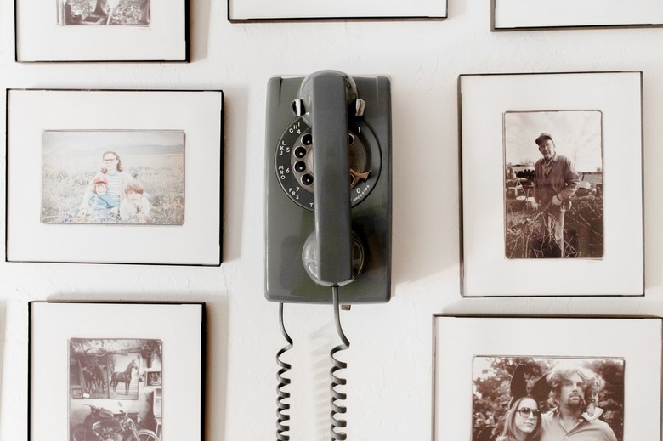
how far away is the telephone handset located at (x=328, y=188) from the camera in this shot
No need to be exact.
Approx. 25 inches.
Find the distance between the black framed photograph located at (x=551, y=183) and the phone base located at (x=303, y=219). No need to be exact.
Approx. 10 inches.
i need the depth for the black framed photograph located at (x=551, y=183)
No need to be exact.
Approx. 29 inches.
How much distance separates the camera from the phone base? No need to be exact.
Approx. 27 inches.
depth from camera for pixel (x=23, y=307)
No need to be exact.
Approx. 30 inches.
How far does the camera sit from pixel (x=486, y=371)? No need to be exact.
Approx. 29 inches.
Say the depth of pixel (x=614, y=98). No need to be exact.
Approx. 28 inches.
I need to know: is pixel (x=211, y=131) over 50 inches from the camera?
No.
